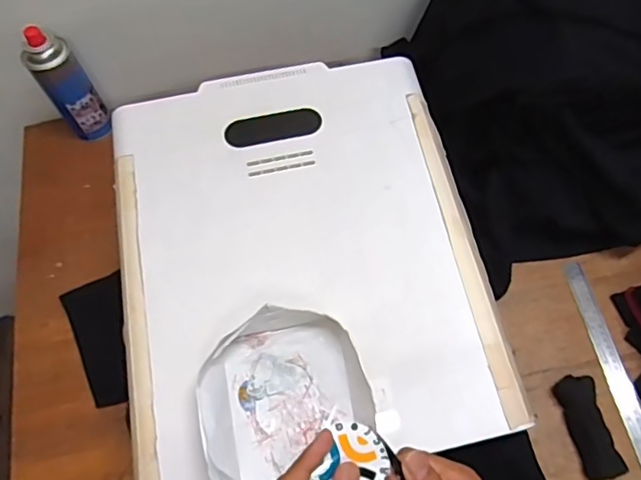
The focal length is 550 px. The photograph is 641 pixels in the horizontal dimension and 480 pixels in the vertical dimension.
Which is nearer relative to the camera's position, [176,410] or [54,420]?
[176,410]

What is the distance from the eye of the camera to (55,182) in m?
0.925

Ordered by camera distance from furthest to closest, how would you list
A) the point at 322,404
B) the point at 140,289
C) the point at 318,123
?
the point at 318,123
the point at 140,289
the point at 322,404

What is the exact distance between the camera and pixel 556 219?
73.0 cm

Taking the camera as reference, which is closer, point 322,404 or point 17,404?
point 322,404

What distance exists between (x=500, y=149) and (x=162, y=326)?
48.1 cm

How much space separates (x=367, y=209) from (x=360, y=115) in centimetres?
13.4

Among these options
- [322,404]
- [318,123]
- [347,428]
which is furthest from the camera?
[318,123]

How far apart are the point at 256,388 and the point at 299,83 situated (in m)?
0.404

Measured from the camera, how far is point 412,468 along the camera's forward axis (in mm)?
363

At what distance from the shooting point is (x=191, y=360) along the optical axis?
0.600m

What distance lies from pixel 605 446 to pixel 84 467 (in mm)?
651

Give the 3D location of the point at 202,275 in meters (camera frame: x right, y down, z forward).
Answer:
(-0.132, 0.040, 0.640)

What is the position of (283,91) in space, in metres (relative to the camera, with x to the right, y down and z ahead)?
(-0.048, -0.197, 0.745)

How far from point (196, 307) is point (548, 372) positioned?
18.51 inches

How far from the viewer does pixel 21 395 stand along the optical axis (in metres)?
0.756

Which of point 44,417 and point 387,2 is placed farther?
point 387,2

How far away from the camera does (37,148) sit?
96.0 centimetres

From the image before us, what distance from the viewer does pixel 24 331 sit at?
796 mm

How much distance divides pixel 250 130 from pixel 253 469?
40.6 cm

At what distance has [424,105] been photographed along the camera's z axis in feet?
2.396

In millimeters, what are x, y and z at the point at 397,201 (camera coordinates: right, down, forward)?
(92, -46, 653)

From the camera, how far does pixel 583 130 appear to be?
0.655m
